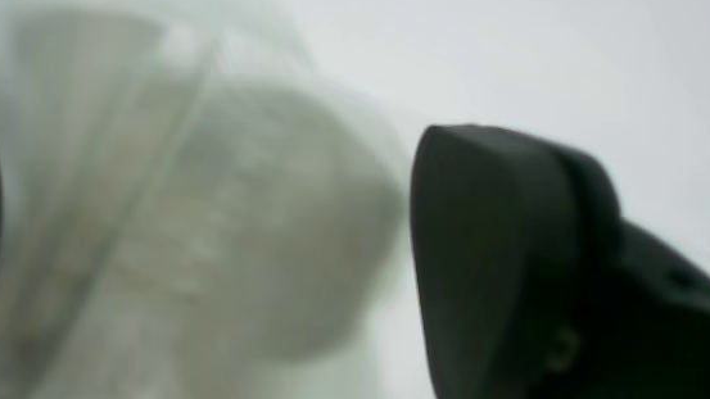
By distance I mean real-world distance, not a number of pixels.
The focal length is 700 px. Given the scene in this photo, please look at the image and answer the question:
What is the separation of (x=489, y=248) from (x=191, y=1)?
7.8cm

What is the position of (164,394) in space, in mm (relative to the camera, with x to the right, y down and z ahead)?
(-33, 34, 118)

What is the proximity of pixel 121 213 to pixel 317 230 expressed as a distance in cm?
3.7

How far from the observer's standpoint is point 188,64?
129 mm

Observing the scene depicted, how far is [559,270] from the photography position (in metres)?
0.079

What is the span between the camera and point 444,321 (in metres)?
0.096

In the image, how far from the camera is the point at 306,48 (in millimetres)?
138

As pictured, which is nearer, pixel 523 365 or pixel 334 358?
pixel 523 365

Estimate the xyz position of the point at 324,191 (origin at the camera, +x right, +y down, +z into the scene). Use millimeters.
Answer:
(-6, -1, 134)

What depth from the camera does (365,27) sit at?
14.4 centimetres

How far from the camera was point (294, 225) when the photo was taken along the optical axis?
13.1 cm

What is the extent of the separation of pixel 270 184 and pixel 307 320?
26mm

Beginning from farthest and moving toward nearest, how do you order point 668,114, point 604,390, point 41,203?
1. point 668,114
2. point 41,203
3. point 604,390

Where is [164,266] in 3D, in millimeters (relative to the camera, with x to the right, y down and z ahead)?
(-34, 12, 121)

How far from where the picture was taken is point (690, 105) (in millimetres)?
169

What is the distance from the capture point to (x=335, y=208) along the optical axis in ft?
0.440

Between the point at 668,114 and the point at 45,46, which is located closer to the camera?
the point at 45,46

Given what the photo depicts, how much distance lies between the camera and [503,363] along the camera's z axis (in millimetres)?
84

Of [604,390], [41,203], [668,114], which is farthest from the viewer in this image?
[668,114]

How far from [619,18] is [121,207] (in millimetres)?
116

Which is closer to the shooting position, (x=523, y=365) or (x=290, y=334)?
(x=523, y=365)

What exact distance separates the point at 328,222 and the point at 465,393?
52mm
